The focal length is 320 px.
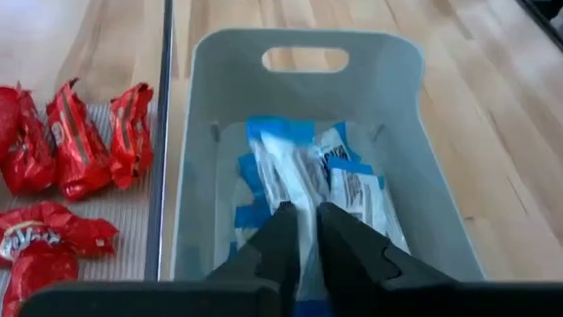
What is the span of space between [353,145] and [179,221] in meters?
0.159

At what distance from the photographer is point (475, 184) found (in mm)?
241

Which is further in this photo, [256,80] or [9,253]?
[256,80]

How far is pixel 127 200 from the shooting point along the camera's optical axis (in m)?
0.205

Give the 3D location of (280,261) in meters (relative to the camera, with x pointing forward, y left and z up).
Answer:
(0.065, 0.000, -0.021)

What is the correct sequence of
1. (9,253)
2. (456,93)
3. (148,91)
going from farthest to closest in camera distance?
1. (456,93)
2. (148,91)
3. (9,253)

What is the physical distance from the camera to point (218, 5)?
0.339 meters

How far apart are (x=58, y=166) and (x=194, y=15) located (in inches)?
8.17

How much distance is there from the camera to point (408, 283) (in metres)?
0.056

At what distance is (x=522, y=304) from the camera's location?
1.39 inches

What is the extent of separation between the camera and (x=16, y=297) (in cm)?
14.8

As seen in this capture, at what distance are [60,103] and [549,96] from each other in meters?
0.424

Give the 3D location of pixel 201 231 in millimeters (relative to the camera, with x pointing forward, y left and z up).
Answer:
(167, 43, -39)

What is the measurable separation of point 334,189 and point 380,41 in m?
0.100

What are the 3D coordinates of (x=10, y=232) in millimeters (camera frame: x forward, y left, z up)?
(164, 144, -39)

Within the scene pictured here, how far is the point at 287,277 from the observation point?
0.217 feet

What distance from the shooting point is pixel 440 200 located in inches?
6.84

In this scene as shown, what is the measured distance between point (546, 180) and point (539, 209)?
1.25 inches

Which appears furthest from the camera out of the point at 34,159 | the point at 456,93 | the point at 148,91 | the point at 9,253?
the point at 456,93

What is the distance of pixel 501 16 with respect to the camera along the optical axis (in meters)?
0.384

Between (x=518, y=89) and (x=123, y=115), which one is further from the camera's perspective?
(x=518, y=89)

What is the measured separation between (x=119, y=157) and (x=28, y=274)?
77 mm

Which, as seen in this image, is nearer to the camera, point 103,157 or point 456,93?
point 103,157
